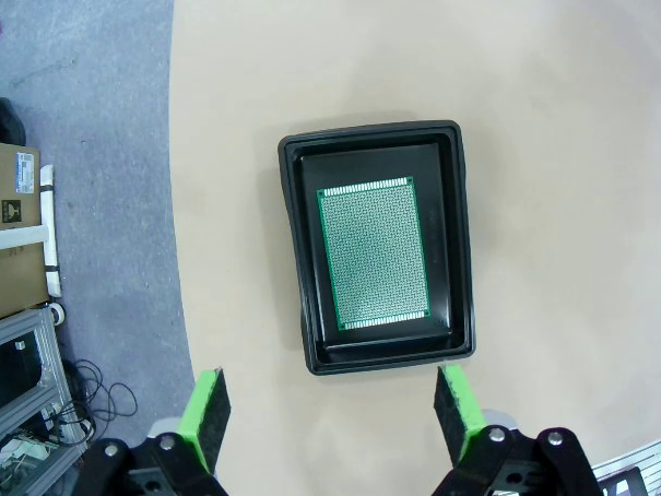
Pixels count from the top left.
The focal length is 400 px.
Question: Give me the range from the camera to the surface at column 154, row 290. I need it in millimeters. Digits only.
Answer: 1219

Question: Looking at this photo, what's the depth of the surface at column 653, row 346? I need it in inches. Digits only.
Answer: 13.1

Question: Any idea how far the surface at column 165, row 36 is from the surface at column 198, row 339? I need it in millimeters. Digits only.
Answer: 1200

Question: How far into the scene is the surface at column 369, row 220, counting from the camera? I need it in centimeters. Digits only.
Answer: 32.0

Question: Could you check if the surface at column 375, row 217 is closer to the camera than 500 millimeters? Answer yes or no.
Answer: yes

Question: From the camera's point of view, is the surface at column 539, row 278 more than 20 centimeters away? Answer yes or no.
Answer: yes

